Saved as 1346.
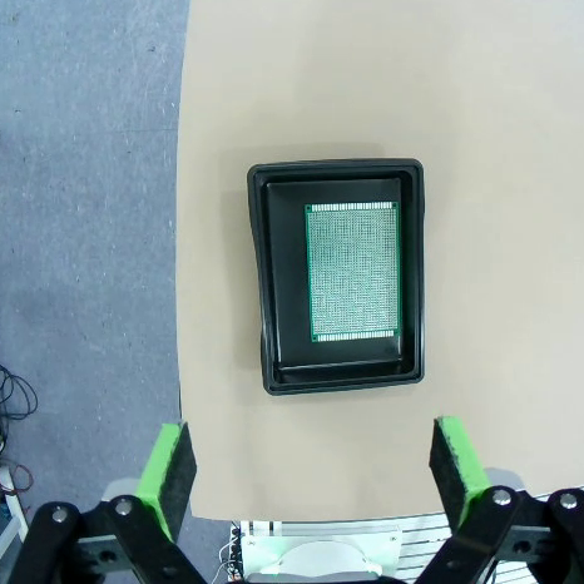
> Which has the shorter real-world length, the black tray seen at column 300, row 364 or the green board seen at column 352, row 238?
green board
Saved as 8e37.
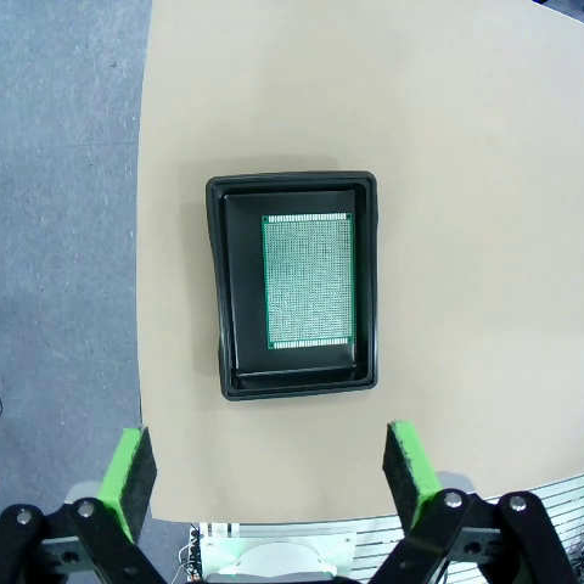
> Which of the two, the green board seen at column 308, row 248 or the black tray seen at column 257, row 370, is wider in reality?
black tray
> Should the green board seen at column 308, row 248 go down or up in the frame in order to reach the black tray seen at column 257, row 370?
down
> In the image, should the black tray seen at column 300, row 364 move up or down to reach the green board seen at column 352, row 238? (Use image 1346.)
up
